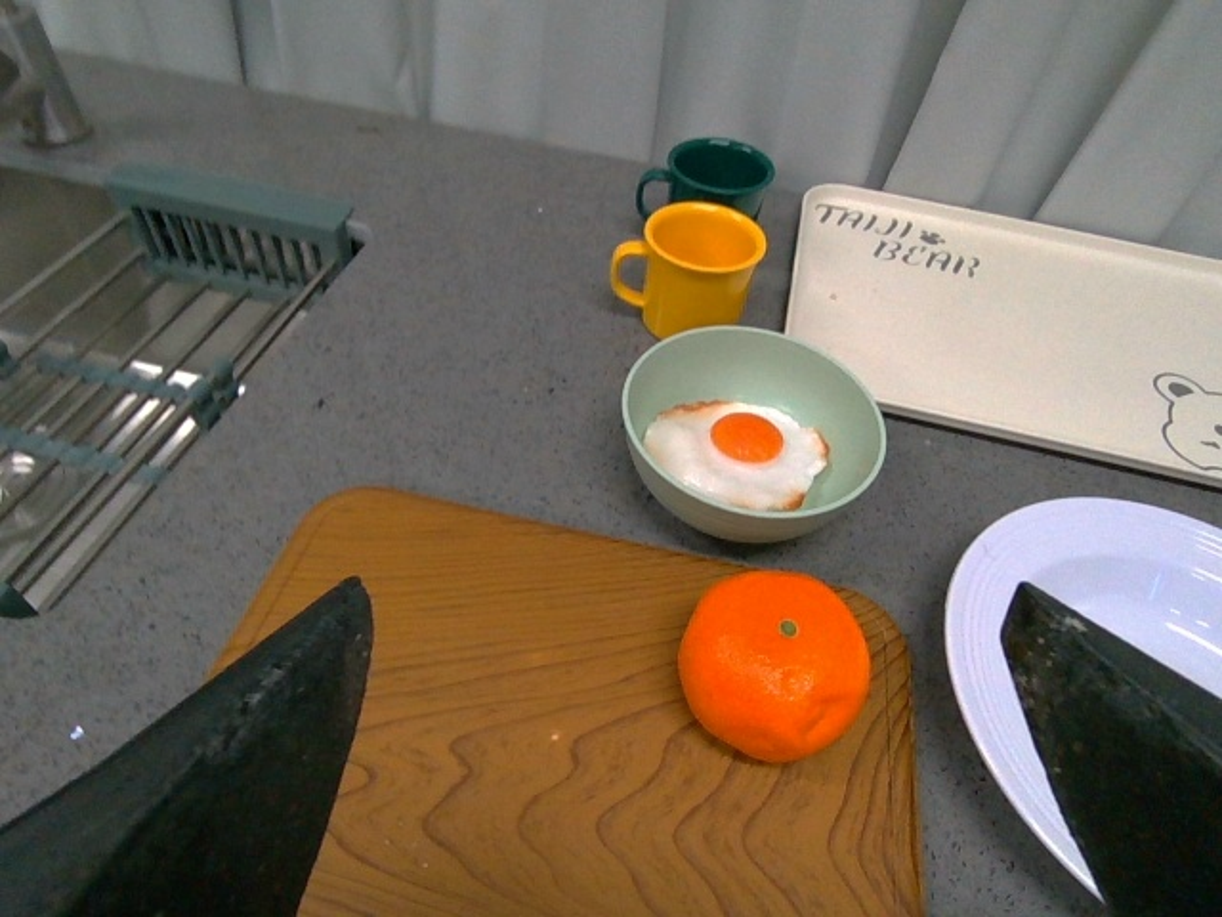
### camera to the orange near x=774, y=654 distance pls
approx. 28.4 centimeters

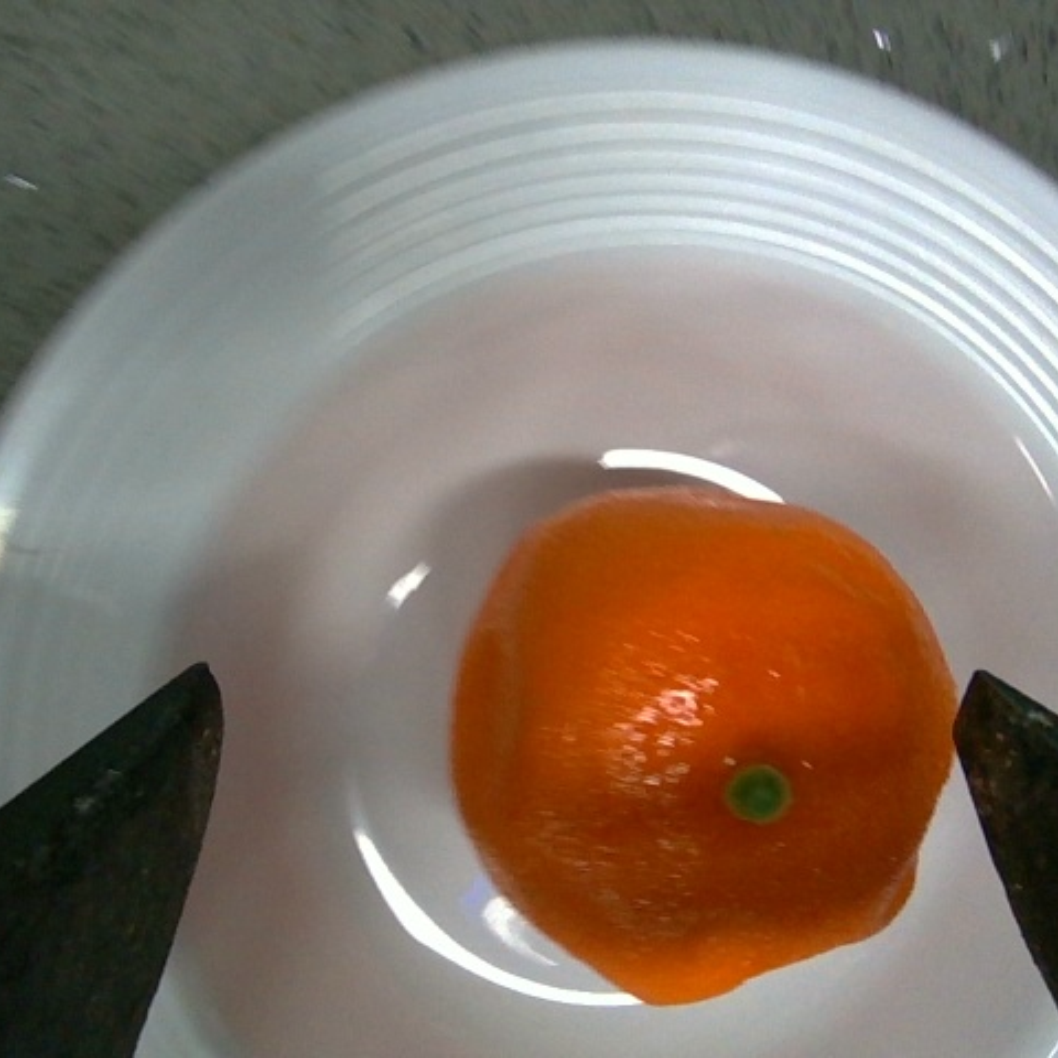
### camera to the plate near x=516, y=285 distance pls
approx. 13.9 centimeters

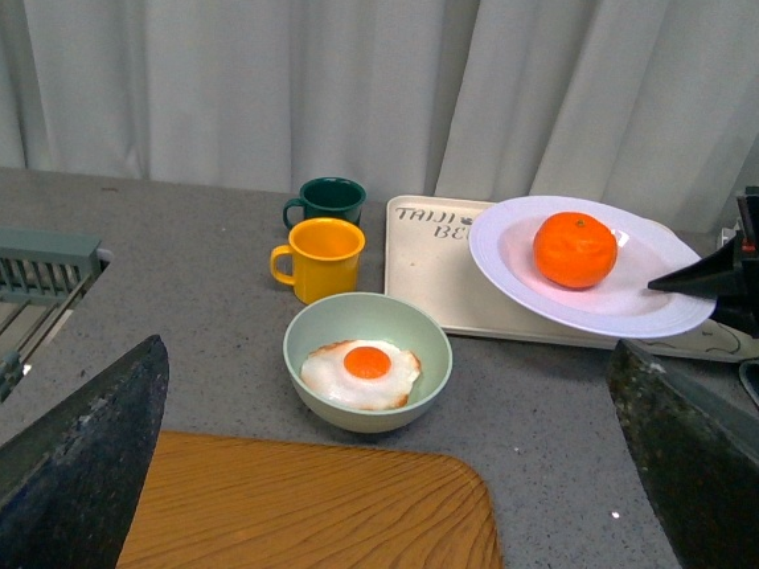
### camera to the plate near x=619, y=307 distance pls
approx. 48.2 centimeters

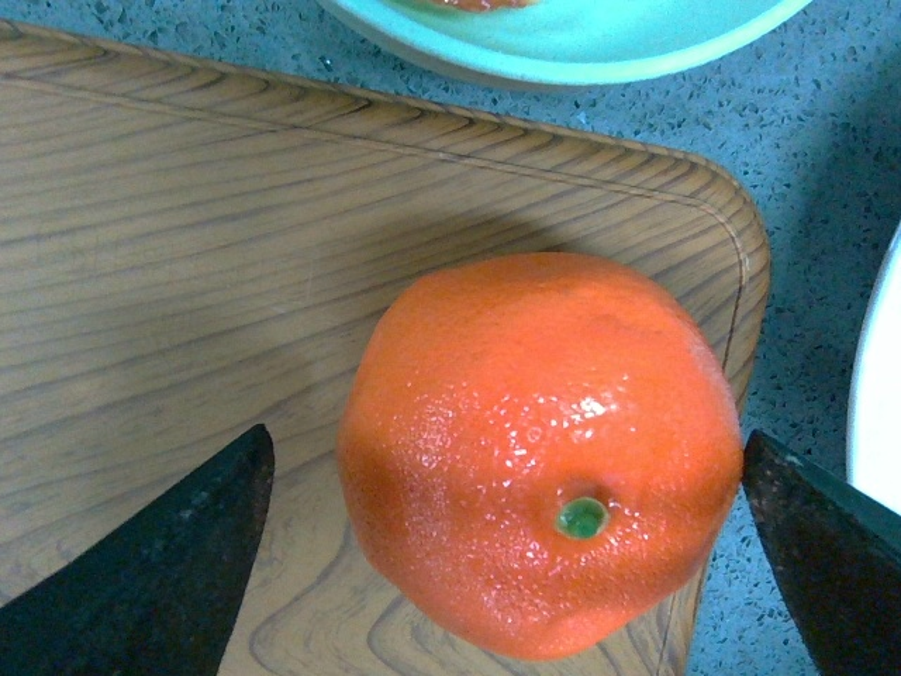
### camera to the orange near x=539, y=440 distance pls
approx. 8.1 centimeters

